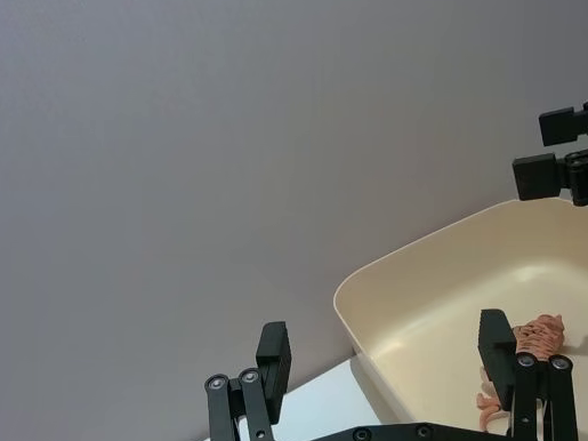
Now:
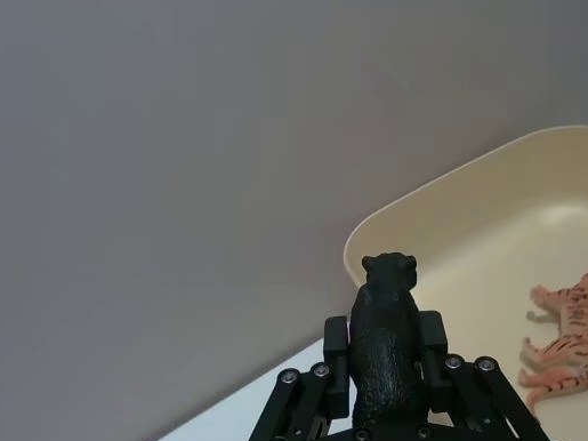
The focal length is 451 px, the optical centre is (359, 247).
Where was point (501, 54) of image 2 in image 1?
[462, 141]
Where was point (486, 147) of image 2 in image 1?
[458, 215]
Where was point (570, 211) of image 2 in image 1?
[538, 269]
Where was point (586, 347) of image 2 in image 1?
hidden
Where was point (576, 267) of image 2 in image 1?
[537, 313]
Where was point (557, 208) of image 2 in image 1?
[526, 266]
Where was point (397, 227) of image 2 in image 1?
[379, 276]
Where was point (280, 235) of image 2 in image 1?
[282, 279]
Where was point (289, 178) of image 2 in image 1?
[290, 234]
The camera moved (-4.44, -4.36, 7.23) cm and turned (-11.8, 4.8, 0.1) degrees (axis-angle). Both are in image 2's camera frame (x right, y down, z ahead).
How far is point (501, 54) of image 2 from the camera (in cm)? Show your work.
Match in image 1: (462, 141)
Lens distortion: small
Corrected for the turn = (462, 141) rotated by (11.8, -4.8, -0.1) degrees = (429, 39)
Disparity in x = 429 - 501 = -72 px
Pixels from centre = 429 - 359 = 70 px
Depth = (focal length × move right - pixels from centre × move ahead) / disparity = (451 × (-4.44) - 70 × 7.23) / (-72) = (-2002.44 - 506.1) / (-72) = -2508.54 / (-72) = 34.8 cm
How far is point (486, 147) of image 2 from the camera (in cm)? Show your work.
Match in image 1: (458, 215)
Lens distortion: small
Corrected for the turn = (458, 215) rotated by (11.8, -4.8, -0.1) degrees = (422, 120)
Disparity in x = 422 - 486 = -64 px
Pixels from centre = 422 - 359 = 63 px
Depth = (focal length × move right - pixels from centre × move ahead) / disparity = (451 × (-4.44) - 63 × 7.23) / (-64) = (-2002.44 - 455.49) / (-64) = -2457.93 / (-64) = 38.4 cm
